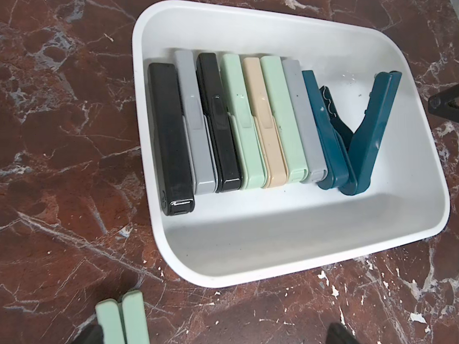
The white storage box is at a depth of 0.314m.
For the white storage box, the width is 0.249m.
